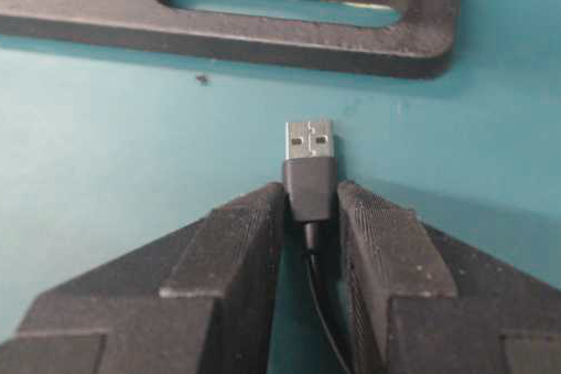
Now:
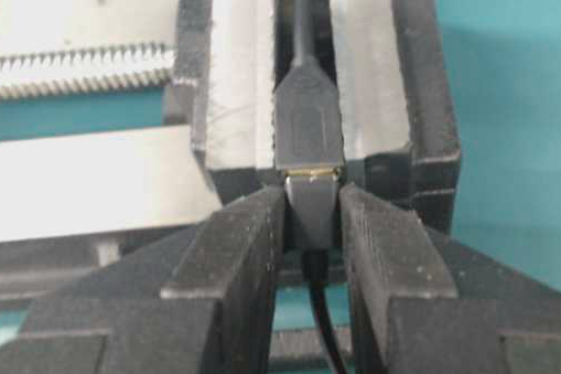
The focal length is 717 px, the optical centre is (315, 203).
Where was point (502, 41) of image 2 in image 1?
out of view
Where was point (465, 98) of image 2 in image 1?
out of view
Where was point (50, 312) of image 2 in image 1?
on the gripper
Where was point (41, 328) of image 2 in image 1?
on the gripper
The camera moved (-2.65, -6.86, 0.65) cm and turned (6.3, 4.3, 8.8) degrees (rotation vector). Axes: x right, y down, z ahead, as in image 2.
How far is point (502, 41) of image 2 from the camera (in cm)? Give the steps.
Same point in image 1: out of view, so can't triangulate
Estimated depth ≈ 28.1 cm
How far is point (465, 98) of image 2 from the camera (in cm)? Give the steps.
Same point in image 1: out of view, so can't triangulate
Estimated depth ≈ 26.5 cm
